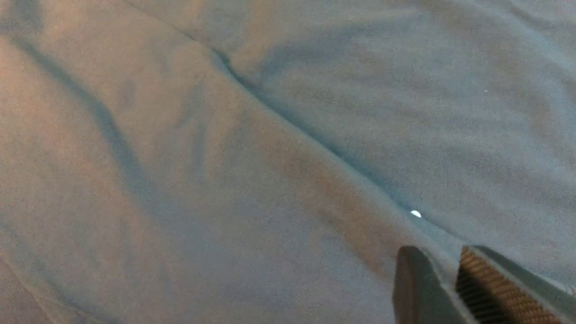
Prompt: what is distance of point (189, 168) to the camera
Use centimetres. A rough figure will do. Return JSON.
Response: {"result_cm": 24}

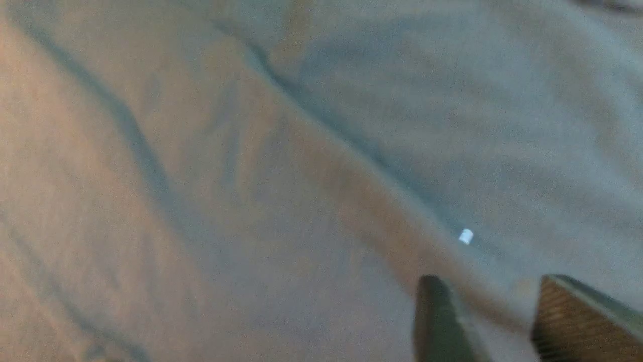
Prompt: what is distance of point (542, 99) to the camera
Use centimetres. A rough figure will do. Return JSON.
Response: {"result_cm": 26}

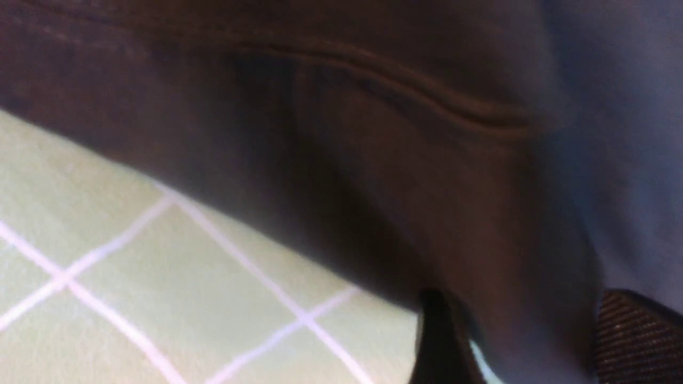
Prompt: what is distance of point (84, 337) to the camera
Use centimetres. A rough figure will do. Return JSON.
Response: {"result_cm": 12}

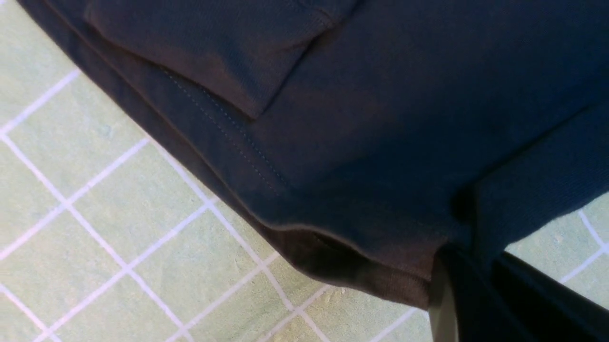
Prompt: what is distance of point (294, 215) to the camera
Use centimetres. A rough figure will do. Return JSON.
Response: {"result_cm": 18}

